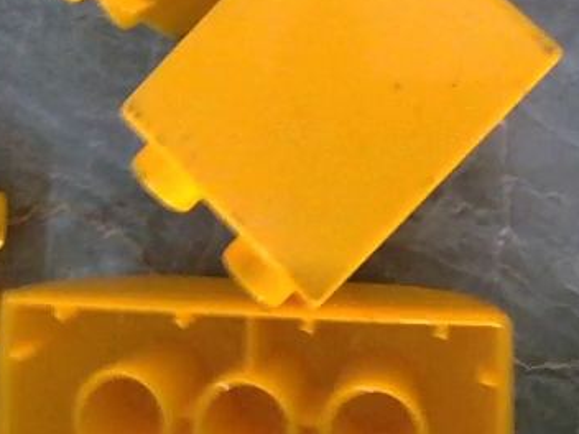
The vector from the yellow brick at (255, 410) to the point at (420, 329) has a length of 24 millimeters.
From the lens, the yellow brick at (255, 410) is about 88 millimeters away.
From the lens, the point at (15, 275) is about 111 millimeters away.
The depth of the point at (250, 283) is 76 millimeters.
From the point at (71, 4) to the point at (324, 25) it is 58 millimeters.
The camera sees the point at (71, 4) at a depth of 106 millimeters.
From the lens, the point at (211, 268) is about 105 millimeters away.
